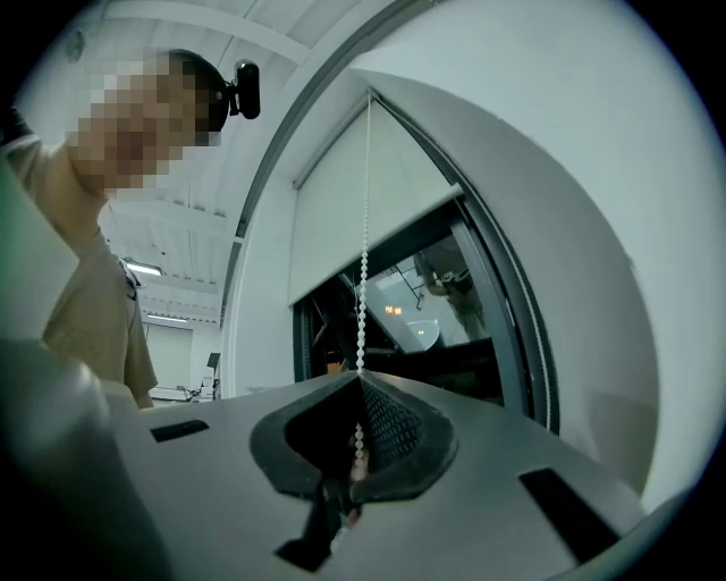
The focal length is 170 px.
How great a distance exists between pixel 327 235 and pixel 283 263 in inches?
14.42

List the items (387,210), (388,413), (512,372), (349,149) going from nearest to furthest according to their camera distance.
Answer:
1. (388,413)
2. (512,372)
3. (387,210)
4. (349,149)

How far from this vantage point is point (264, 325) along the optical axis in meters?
0.65

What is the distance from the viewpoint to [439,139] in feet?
1.02

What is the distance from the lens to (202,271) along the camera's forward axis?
2.26 meters

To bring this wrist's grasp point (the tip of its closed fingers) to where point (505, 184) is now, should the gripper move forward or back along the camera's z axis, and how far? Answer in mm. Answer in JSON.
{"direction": "forward", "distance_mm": 93}

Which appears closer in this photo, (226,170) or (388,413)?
(388,413)

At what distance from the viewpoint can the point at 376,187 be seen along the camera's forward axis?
434 millimetres

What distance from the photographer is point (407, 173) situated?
358 mm

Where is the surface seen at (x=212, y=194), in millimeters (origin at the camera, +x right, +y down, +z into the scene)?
(-1409, -903, 1198)

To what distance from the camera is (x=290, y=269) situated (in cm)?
79.9

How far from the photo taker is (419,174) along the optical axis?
0.33m

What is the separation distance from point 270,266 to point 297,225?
0.931ft

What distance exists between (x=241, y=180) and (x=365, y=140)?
3.911 ft

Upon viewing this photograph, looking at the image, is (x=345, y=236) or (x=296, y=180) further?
(x=296, y=180)

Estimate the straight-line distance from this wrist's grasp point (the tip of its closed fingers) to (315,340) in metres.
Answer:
0.72

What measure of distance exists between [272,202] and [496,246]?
3.593 feet

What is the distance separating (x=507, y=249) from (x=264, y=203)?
109.6 cm

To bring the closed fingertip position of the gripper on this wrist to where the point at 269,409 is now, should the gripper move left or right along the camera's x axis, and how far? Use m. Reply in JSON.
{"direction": "left", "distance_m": 0.031}

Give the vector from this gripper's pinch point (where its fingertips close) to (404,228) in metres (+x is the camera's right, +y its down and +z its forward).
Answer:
(0.100, -0.183, 0.242)

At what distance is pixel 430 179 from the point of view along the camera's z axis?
0.31 metres

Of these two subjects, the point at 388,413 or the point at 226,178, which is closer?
the point at 388,413

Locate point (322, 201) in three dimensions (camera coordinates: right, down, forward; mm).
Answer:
(-169, -389, 698)

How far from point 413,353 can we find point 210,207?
2279mm

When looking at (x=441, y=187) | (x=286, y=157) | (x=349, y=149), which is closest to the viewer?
(x=441, y=187)

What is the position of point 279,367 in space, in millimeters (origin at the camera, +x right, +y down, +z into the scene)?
(-335, 320, 632)

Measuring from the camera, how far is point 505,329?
0.23m
